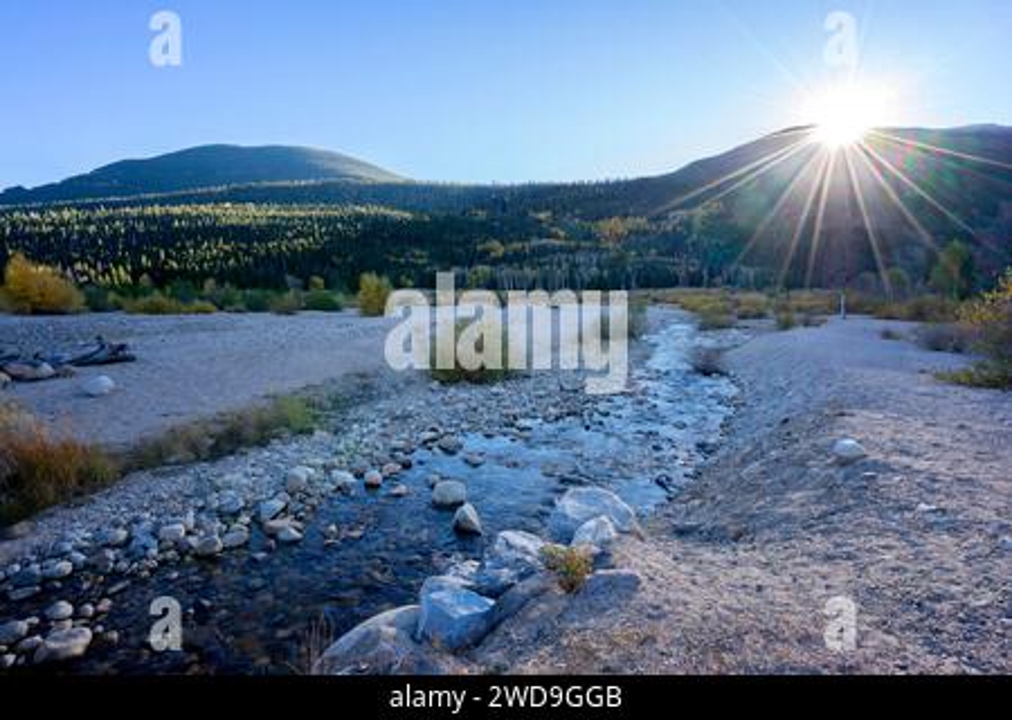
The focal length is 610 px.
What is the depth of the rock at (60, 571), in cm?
590.2
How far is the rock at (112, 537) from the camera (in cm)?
652.7
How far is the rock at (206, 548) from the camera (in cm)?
638.3
